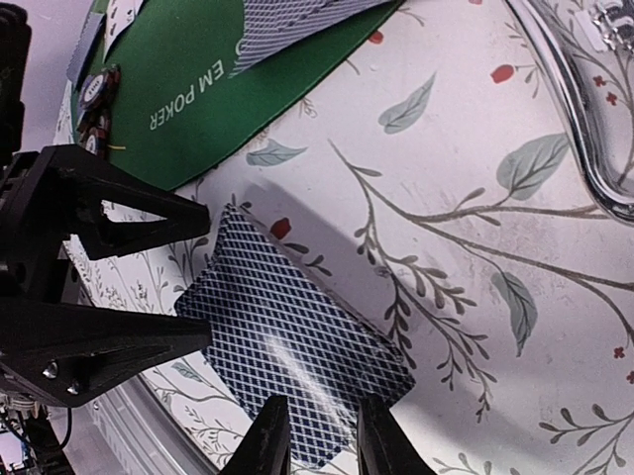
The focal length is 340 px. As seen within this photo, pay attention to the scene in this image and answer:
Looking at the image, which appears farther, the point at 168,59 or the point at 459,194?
the point at 168,59

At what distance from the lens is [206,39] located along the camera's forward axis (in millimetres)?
160

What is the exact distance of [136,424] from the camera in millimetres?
230

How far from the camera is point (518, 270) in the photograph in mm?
88

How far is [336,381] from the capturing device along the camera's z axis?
4.08 inches

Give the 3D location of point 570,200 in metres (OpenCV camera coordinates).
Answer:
(0.073, -0.010, 0.079)

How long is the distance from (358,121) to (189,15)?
14.7cm

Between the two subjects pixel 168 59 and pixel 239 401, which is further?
pixel 168 59

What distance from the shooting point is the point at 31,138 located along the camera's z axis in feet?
1.17

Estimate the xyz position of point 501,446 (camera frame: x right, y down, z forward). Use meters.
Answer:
(0.062, 0.072, 0.088)

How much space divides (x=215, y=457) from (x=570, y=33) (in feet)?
0.86

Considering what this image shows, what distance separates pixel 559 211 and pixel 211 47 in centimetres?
17.6

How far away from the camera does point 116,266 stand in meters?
0.22

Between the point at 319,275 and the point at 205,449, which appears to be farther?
the point at 205,449

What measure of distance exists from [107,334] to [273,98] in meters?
0.11

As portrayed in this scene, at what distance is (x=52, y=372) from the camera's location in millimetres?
92

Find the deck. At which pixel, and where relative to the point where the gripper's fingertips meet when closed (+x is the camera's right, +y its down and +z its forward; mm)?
(287, 328), offset (-12, -20, 21)

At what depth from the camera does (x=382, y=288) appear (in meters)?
0.11
